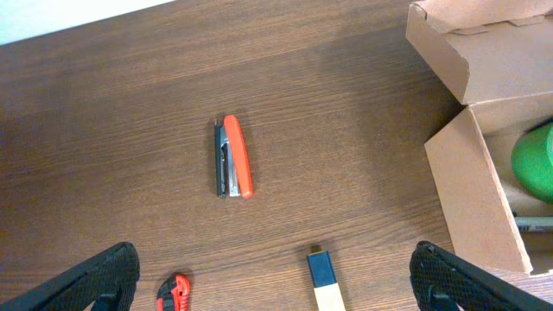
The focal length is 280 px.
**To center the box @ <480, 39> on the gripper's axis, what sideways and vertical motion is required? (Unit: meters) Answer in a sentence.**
Move the gripper 0.211 m to the right and 0.055 m up.

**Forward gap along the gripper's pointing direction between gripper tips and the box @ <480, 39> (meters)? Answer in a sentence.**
The approach depth from the fingertips to the box @ <480, 39> is about 0.241 m.

